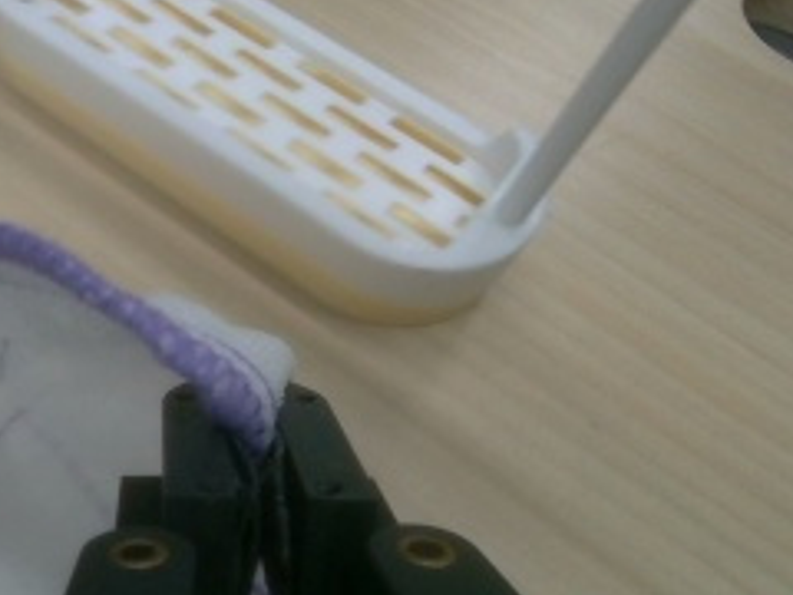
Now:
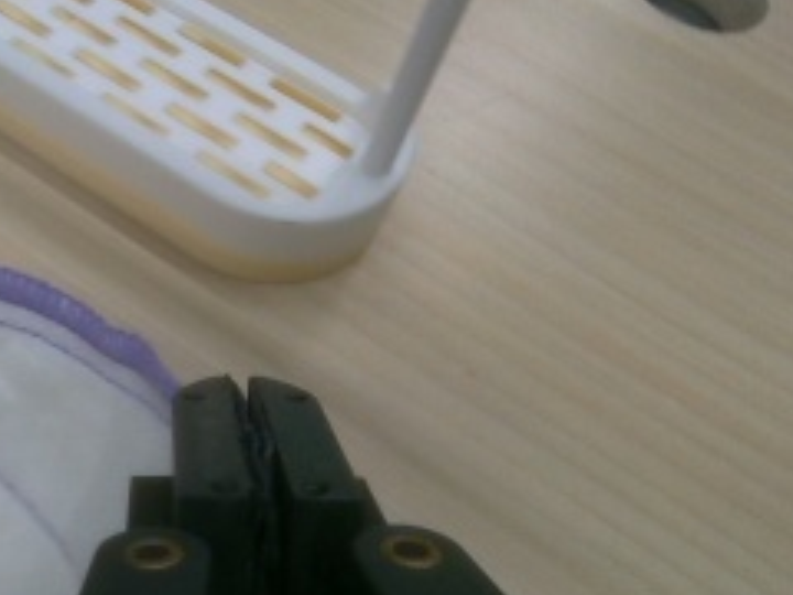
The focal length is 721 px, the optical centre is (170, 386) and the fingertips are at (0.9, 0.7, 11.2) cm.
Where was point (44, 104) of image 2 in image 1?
[168, 136]
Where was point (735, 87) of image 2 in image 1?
out of view
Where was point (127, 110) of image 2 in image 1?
[251, 146]
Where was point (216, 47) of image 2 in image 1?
[336, 84]
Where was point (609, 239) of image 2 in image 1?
[731, 291]
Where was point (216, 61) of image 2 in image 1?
[336, 97]
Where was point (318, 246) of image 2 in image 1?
[447, 293]
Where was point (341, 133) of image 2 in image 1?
[465, 177]
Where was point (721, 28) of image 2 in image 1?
out of view
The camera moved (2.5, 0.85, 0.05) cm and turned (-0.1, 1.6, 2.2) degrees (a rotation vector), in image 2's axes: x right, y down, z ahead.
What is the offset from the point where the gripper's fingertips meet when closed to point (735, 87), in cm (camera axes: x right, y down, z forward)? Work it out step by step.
Match in image 1: out of view, so can't triangulate
Depth ≈ 23.2 cm
Right of the camera ≈ 18.4 cm
Down from the camera ≈ -9.7 cm
Offset = (right, down, depth) − fingertips = (18.4, -9.7, 23.2) − (0.9, 0.7, 11.2) = (17.5, -10.4, 12.0) cm
Would the fingertips close on that exact spot? no
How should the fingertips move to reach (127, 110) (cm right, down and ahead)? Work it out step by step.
Match in image 1: (251, 146)
Lens distortion: small
Corrected for the turn = (251, 146) rotated by (0.1, -1.6, -2.2) degrees = (221, 143)
Disparity in x = 221 − 127 = 94 px
Pixels from centre = 221 − 170 = 51 px
Depth = (focal length × move right − pixels from centre × move ahead) / disparity = (721 × 2.5 − 51 × 0.05) / 94 = (1802.5 − 2.55) / 94 = 1799.95 / 94 = 19.1 cm
Right of the camera = (x − centre x) × depth / focal length = (127 − 170) × 19.1 / 721 = -1.1 cm
Down from the camera = (y − centre y) × depth / focal length = (110 − 386) × 19.1 / 721 = -7.3 cm
Offset = (right, down, depth) − fingertips = (-1.1, -7.3, 19.1) − (0.9, 0.7, 11.2) = (-2.0, -8.0, 7.9) cm
Would the fingertips close on that exact spot? no
